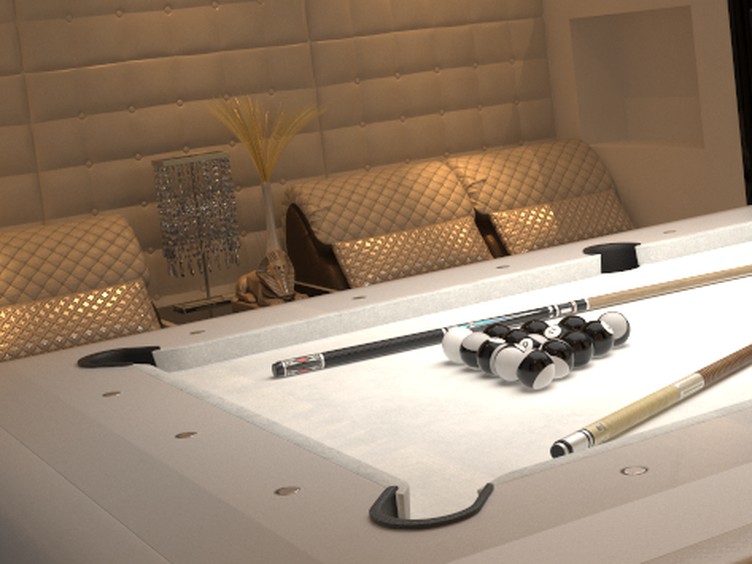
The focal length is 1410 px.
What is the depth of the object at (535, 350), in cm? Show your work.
Endpoints: (444, 352), (629, 332)
Actual span ≈ 28.9 cm
Span in pixels = √((629 − 444)² + (352 − 332)²) = 186 px
Depth = focal length × actual span ÷ span in pixels = 1410 × 28.9 ÷ 186 = 219.1 cm
